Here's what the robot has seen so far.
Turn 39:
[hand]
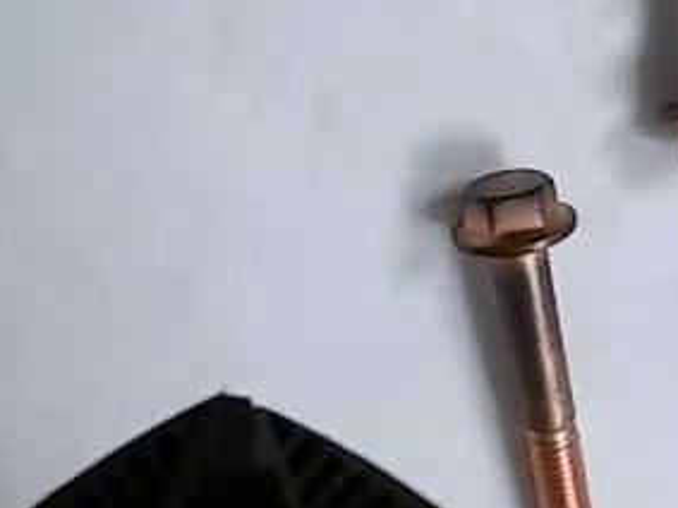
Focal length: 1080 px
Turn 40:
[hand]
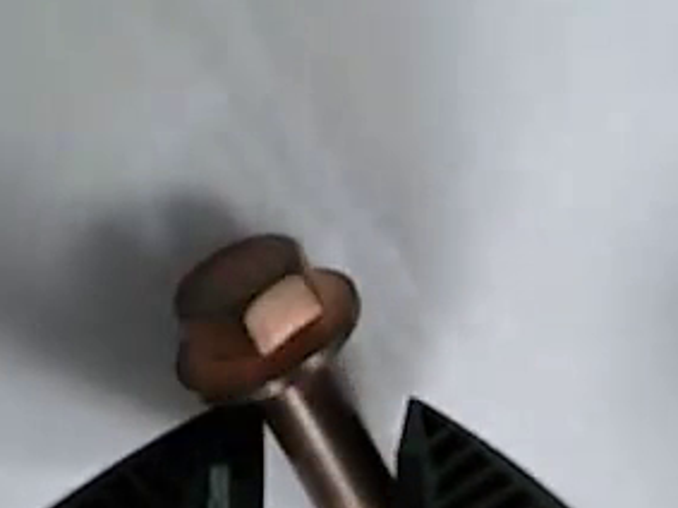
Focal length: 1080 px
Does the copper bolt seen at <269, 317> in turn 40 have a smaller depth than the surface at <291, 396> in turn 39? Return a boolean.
True
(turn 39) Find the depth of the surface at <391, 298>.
Approximately 19.1 centimeters
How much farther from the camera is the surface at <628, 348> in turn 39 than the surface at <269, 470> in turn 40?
7.3 centimeters
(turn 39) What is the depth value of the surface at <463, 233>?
Approximately 18.2 centimeters
